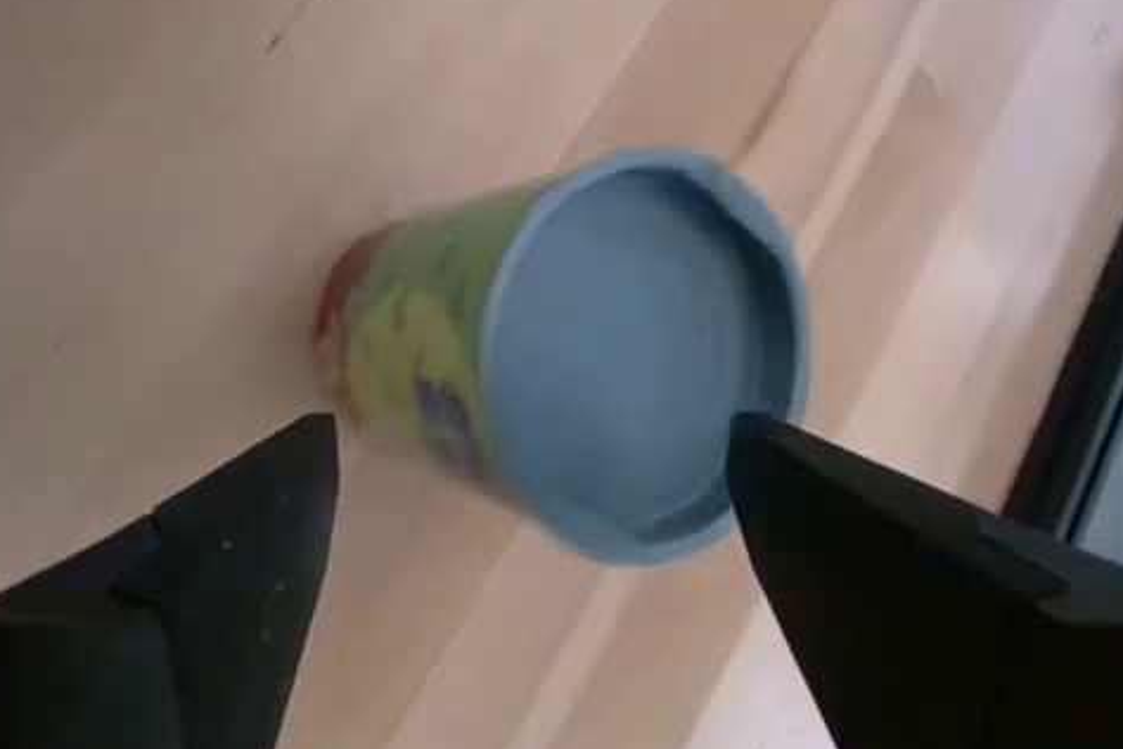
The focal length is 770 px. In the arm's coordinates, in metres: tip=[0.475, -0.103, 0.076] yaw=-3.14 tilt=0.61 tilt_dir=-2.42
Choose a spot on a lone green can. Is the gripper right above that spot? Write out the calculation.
Lone green can: pixel (584, 359)
Where the gripper would land: (522, 459)
Offset right in the image ≈ 0.011 m
Offset up in the image ≈ 0.015 m
Image right, in the arm's axes = (cos(yaw), sin(yaw)) = (cos(-3.14), sin(-3.14)) = (-1.000, -0.002)
Image up, in the arm's axes = (-sin(yaw), cos(yaw)) = (0.002, -1.000)
Move = offset right × image right + offset up × image up = 0.011 × (-1.000, -0.002) + 0.015 × (0.002, -1.000) = (-0.011, -0.015) m
New position = tip + move = (0.475, -0.103) + (-0.011, -0.015) = (0.464, -0.118) m
Distance to move = √((-0.011)² + (-0.015)²) = 0.019 m
Lined up (within 0.02 m)? 0.019 < 0.02, so yes
